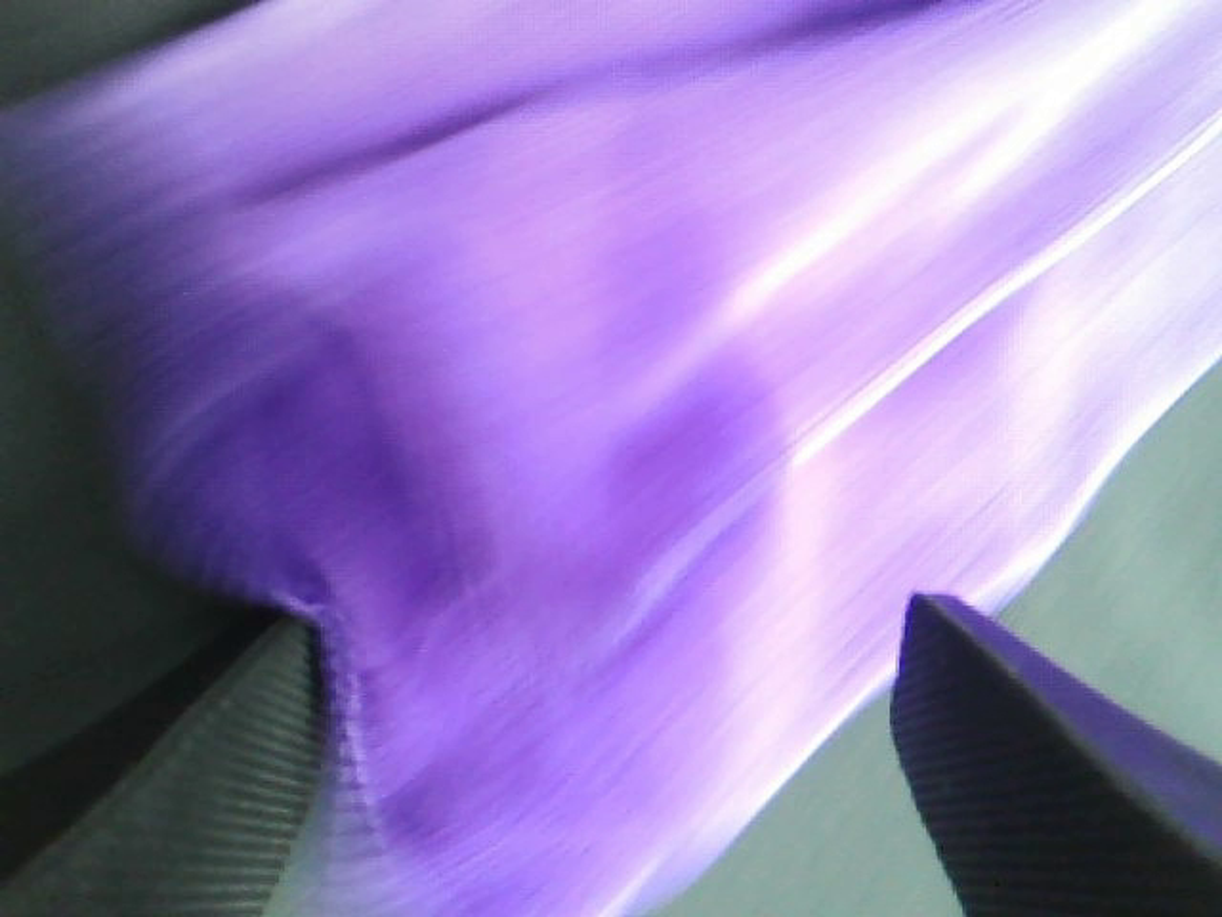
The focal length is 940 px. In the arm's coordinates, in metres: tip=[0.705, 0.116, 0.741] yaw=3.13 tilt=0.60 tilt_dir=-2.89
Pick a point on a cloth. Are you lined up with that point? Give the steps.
Cloth: at (631, 419)
Spot straight below the gripper: (562, 632)
Offset right in the image ≈ 0.011 m
Offset up in the image ≈ 0.029 m
Image right, in the arm's axes = (cos(yaw), sin(yaw)) = (cos(3.13), sin(3.13)) = (-1.000, 0.012)
Image up, in the arm's axes = (-sin(yaw), cos(yaw)) = (-0.012, -1.000)
Move = offset right · image right + offset up · image up = 0.011 · (-1.000, 0.012) + 0.029 · (-0.012, -1.000) = (-0.011, -0.029) m
New position = tip + move = (0.705, 0.116) + (-0.011, -0.029) = (0.694, 0.087) m
Length of the move = √((-0.011)² + (-0.029)²) = 0.031 m
Lined up (within 0.02 m)? 0.031 ≥ 0.02, so no
